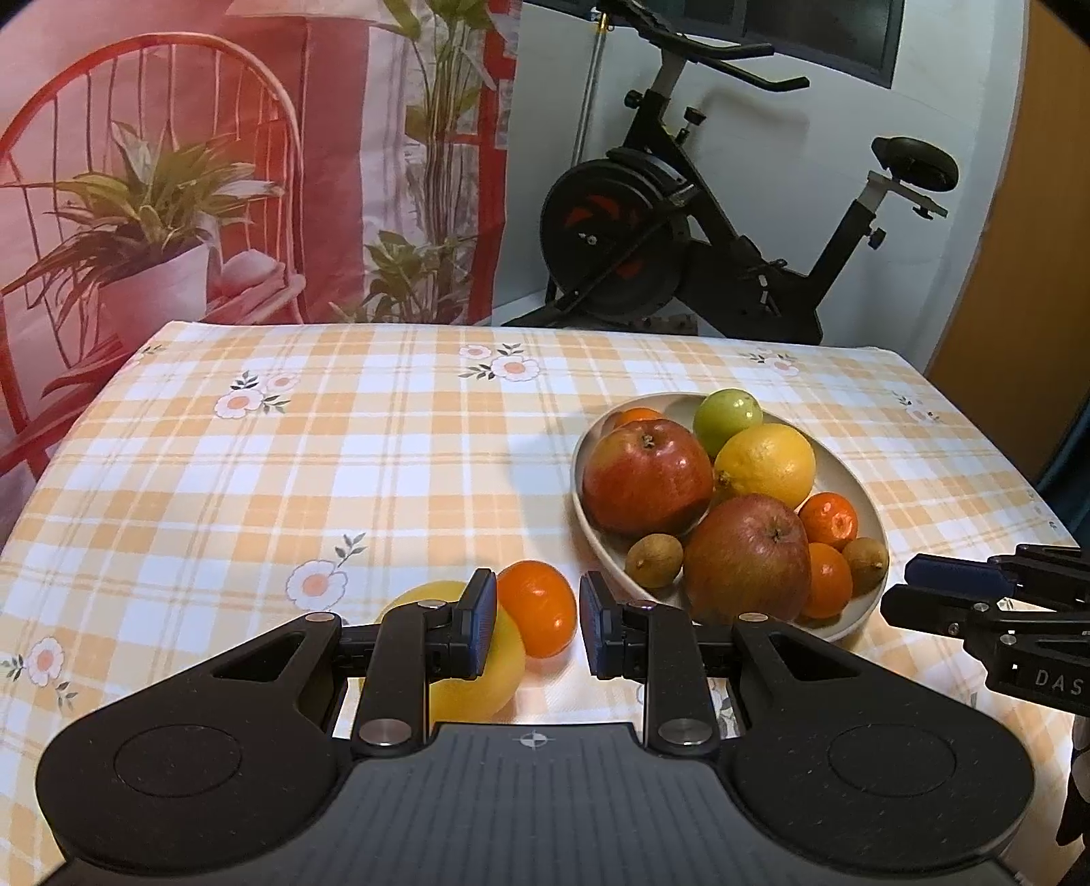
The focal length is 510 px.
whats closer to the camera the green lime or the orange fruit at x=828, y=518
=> orange fruit
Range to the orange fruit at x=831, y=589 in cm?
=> 21.5
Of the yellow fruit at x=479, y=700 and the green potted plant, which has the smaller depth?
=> yellow fruit
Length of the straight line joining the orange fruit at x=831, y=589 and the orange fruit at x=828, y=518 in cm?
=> 4.8
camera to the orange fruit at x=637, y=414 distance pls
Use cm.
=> 30.0
